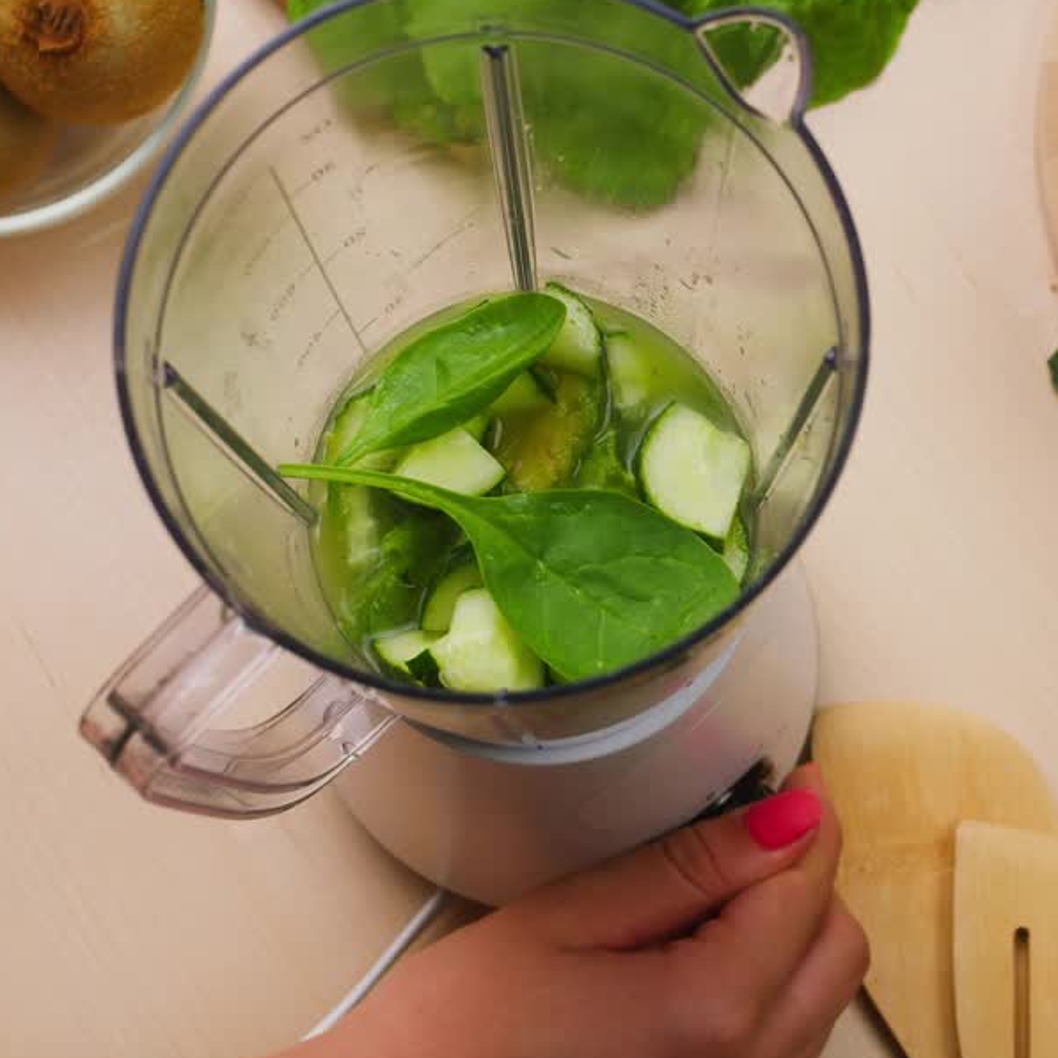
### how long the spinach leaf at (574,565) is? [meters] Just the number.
0.105

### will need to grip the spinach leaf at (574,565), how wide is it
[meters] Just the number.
0.041

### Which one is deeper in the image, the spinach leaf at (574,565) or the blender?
blender

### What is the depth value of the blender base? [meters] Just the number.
0.574

